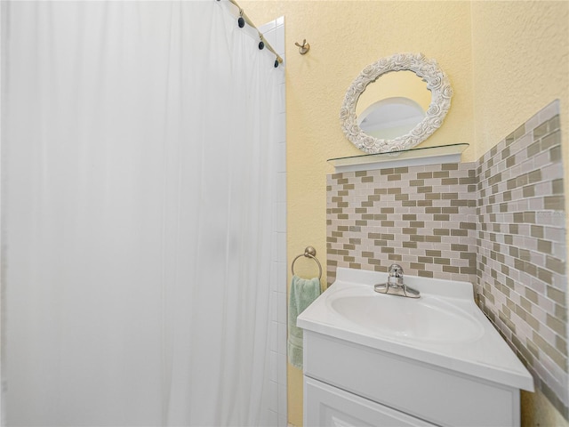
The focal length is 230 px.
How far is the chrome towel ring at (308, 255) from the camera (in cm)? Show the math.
Edge pixels: (314, 247), (292, 276)
Actual size: about 19.5 cm
Size in pixels = sqrt((314 - 292)^2 + (276 - 247)^2) = 36 px
Depth = focal length * actual size / size in pixels = 230 * 19.5 / 36 = 124.6 cm
